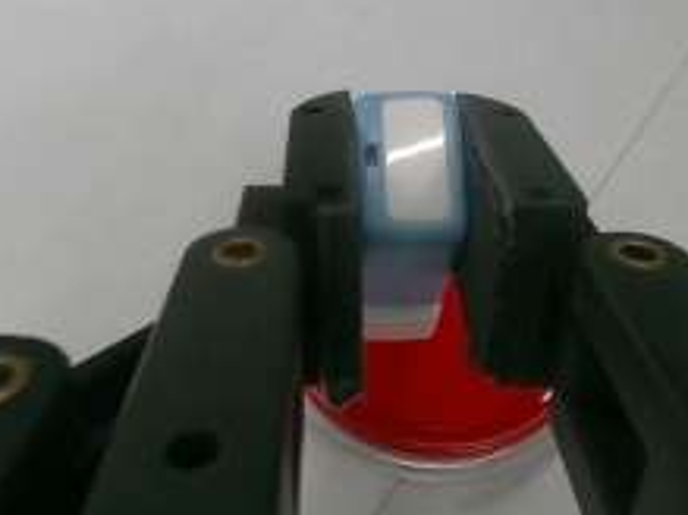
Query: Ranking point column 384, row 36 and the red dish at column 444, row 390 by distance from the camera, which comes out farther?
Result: point column 384, row 36
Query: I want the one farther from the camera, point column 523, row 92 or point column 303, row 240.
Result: point column 523, row 92
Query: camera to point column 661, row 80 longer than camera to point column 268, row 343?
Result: yes
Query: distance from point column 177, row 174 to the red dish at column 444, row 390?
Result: 90mm
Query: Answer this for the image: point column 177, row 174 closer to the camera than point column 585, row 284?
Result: no
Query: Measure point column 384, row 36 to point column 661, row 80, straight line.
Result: 83mm
